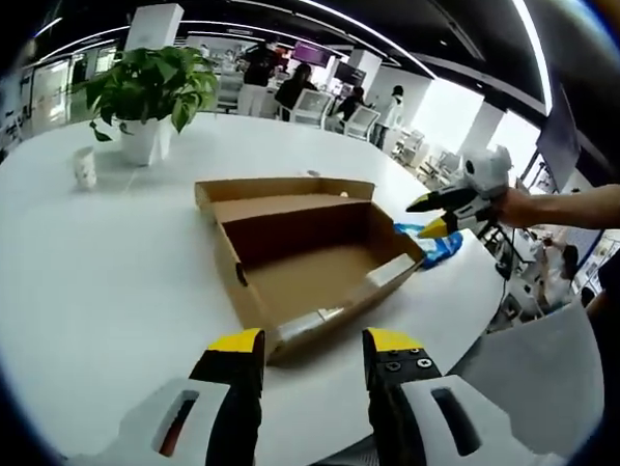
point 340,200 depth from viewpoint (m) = 0.41
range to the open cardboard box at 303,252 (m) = 0.37
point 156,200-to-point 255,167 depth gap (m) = 0.21
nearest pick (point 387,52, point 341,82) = point 341,82
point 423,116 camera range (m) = 4.46
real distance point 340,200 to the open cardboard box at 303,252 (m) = 0.12
